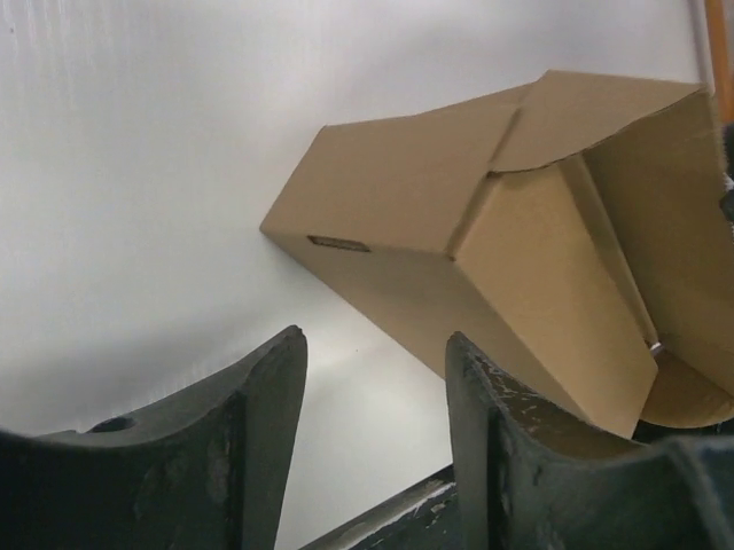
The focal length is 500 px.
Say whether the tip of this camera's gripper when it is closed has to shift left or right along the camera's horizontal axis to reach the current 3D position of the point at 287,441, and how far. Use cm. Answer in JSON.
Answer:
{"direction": "left", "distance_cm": 2.2}

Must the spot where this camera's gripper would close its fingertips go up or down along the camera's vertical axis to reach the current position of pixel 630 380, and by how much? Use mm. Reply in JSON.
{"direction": "down", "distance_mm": 30}

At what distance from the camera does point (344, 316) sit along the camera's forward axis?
0.720 feet

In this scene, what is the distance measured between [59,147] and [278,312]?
3.55 inches

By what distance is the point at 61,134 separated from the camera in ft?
0.465

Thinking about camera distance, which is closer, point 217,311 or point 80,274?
point 80,274

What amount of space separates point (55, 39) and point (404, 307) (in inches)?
5.15

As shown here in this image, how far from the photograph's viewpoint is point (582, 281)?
172 mm

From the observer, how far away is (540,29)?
0.285 metres

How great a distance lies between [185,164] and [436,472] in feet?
0.708

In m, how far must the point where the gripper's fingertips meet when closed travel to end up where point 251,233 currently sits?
0.066

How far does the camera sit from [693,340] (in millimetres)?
212

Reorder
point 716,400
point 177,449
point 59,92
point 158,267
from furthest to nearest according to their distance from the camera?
point 716,400
point 158,267
point 59,92
point 177,449

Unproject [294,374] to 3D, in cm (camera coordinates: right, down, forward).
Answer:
(-1.9, 2.6, 13.0)

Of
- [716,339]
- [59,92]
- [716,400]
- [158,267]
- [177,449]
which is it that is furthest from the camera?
[716,400]

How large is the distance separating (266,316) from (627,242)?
0.468ft

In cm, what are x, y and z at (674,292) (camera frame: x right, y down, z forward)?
(12.5, 0.7, 19.2)

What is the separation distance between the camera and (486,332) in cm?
15.9

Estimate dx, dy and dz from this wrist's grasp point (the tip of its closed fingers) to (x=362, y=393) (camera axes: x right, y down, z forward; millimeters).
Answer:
(-4, 38, 85)

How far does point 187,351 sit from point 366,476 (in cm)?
11.8

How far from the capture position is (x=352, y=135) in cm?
17.7

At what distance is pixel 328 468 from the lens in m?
0.227

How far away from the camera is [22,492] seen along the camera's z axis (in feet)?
0.137

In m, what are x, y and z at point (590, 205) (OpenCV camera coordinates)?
(0.078, -0.024, 0.168)

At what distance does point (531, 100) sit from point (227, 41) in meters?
0.102

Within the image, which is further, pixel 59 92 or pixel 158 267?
pixel 158 267
